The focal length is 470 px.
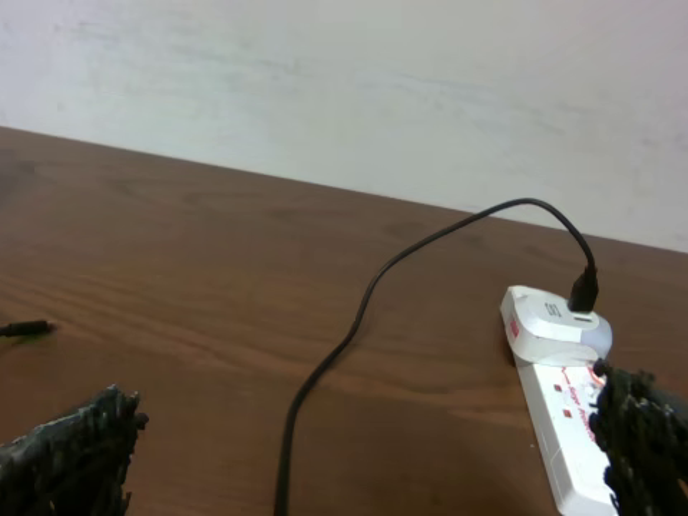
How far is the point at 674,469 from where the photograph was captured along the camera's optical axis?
7.3 cm

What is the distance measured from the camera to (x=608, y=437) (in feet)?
0.297

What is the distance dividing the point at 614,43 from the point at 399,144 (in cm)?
25.6

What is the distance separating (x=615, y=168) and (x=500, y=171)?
137 mm

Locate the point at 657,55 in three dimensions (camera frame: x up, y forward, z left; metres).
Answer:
(0.221, 0.495, -0.341)

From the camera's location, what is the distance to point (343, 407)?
0.303m

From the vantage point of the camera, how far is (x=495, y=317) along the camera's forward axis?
1.335ft

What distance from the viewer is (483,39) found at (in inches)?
19.97

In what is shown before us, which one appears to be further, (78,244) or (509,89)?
(509,89)

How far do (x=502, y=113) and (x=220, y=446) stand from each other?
470 mm

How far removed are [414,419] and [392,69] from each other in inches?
15.73

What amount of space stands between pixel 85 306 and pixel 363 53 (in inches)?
15.37

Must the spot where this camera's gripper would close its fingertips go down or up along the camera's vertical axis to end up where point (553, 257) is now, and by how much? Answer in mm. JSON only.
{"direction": "up", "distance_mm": 35}

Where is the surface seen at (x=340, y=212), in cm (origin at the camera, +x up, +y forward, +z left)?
(5.3, 54.4, 0.4)

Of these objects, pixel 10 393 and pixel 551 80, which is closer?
pixel 10 393

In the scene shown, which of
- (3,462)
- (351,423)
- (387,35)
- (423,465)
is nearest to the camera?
(3,462)

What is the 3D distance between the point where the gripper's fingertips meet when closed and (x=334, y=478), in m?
0.188

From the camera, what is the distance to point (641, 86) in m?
0.512

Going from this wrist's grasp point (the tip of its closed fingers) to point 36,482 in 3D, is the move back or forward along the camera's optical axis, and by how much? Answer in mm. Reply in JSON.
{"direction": "back", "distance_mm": 27}

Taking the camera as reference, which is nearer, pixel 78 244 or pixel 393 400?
pixel 393 400

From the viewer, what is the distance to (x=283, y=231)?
1.612 feet

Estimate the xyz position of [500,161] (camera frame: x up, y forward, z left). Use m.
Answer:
(0.120, 0.575, -0.196)

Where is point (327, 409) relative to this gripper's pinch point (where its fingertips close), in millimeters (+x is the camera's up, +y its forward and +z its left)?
(-63, 206, 12)

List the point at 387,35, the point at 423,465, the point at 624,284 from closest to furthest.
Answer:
the point at 423,465 → the point at 624,284 → the point at 387,35

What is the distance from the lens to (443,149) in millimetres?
577

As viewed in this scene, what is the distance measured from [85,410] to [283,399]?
8.97 inches

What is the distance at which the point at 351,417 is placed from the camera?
0.297 metres
